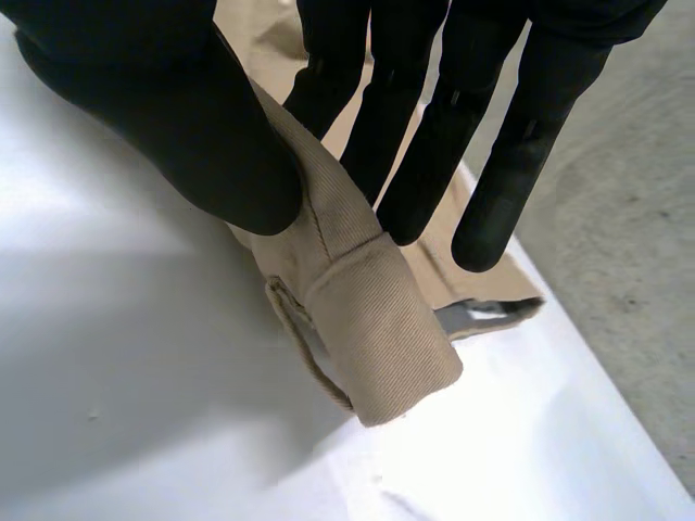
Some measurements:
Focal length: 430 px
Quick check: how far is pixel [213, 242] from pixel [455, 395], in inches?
6.6 inches

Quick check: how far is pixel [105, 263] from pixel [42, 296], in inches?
0.9 inches

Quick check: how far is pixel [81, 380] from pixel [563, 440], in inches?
13.3 inches

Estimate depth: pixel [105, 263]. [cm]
14.7 centimeters

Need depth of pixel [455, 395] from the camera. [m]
0.255 meters

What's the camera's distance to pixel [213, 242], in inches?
7.3 inches

